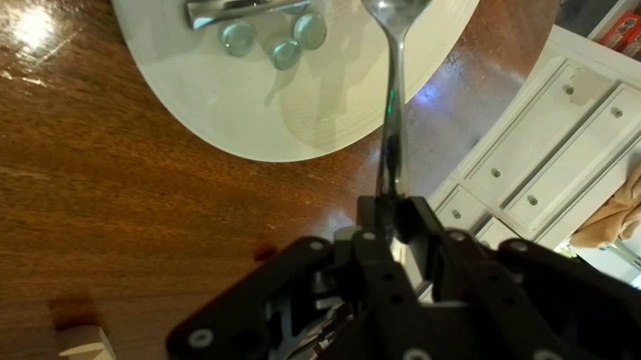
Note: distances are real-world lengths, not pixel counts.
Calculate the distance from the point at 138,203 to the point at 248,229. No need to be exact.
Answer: 4 inches.
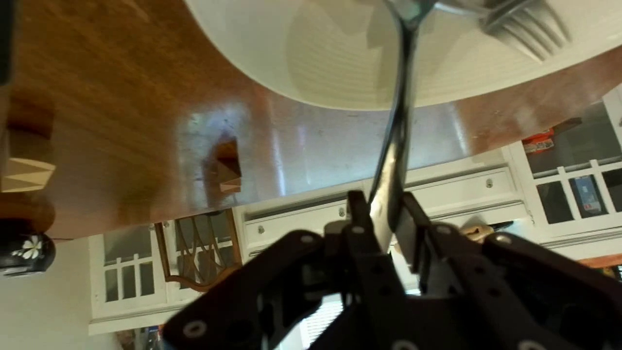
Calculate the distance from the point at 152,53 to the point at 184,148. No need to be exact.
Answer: 5 inches.
